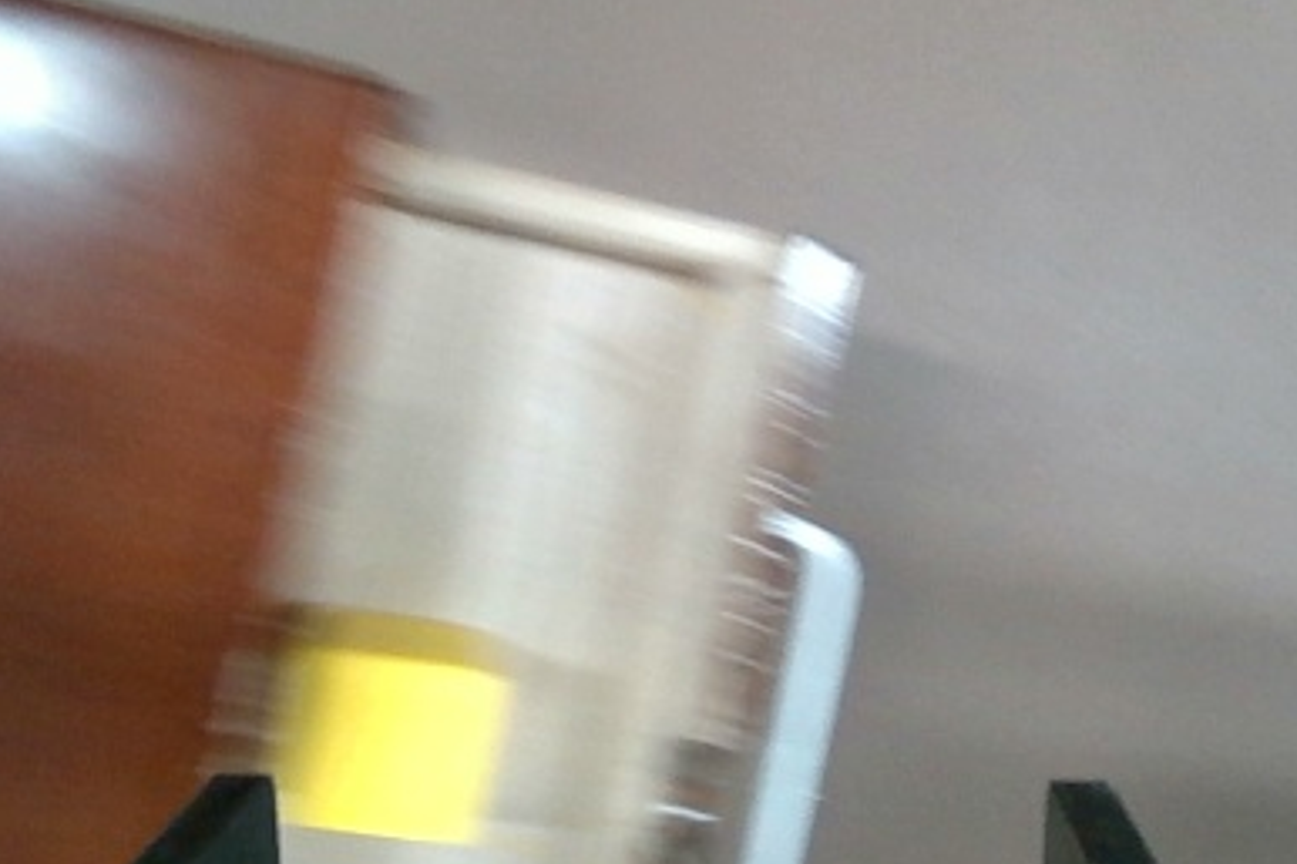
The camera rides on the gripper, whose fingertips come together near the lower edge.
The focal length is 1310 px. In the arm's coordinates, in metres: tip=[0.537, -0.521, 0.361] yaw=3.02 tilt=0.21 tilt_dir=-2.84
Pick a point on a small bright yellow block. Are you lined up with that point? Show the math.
Small bright yellow block: pixel (391, 711)
Going straight down, the gripper lands at: (558, 554)
Offset right in the image ~ -0.050 m
Offset up in the image ~ -0.037 m
Image right, in the arm's axes = (cos(yaw), sin(yaw)) = (cos(3.02), sin(3.02)) = (-0.993, 0.121)
Image up, in the arm's axes = (-sin(yaw), cos(yaw)) = (-0.121, -0.993)
Move = offset right * image right + offset up * image up = -0.050 * (-0.993, 0.121) + (-0.037) * (-0.121, -0.993) = (0.054, 0.031) m
Goal = tip + move = (0.537, -0.521) + (0.054, 0.031) = (0.591, -0.490) m
Length of the move = sqrt(0.054**2 + 0.031**2) = 0.062 m
Lined up (within 0.02 m)? 0.062 >= 0.02, so no
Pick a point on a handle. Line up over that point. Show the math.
Handle: pixel (824, 603)
Going straight down, the gripper lands at: (558, 554)
Offset right in the image ~ 0.116 m
Offset up in the image ~ -0.042 m
Image right, in the arm's axes = (cos(yaw), sin(yaw)) = (cos(3.02), sin(3.02)) = (-0.993, 0.121)
Image up, in the arm's axes = (-sin(yaw), cos(yaw)) = (-0.121, -0.993)
Move = offset right * image right + offset up * image up = 0.116 * (-0.993, 0.121) + (-0.042) * (-0.121, -0.993) = (-0.110, 0.056) m
Goal = tip + move = (0.537, -0.521) + (-0.110, 0.056) = (0.427, -0.465) m
Length of the move = sqrt((-0.110)**2 + 0.056**2) = 0.123 m
Lined up before the move (within 0.02 m)? 0.123 >= 0.02, so no
